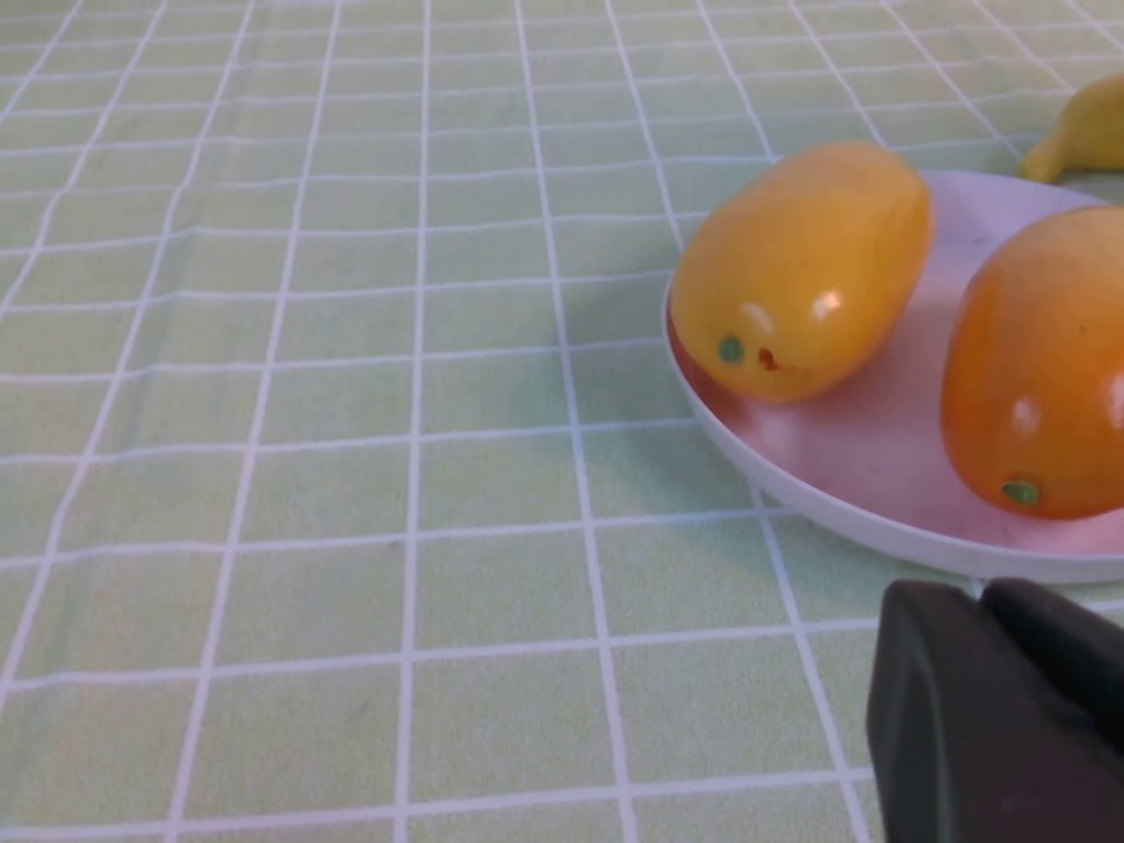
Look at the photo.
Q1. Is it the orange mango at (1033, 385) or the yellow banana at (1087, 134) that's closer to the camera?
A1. orange mango

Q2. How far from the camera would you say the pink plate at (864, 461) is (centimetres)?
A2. 29.7

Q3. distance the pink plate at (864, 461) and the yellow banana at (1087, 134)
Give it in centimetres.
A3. 20.2

